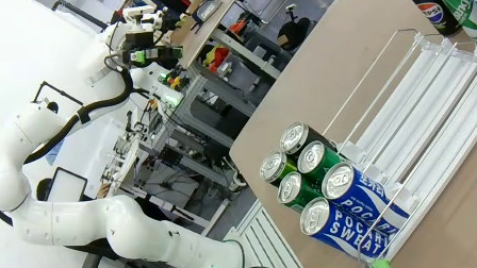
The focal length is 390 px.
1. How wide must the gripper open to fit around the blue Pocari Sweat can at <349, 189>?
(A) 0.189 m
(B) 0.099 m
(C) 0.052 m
C
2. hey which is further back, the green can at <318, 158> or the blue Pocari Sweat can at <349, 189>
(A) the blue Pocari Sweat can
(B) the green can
B
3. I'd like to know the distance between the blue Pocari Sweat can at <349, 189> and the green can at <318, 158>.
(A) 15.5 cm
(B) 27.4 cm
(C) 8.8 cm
C
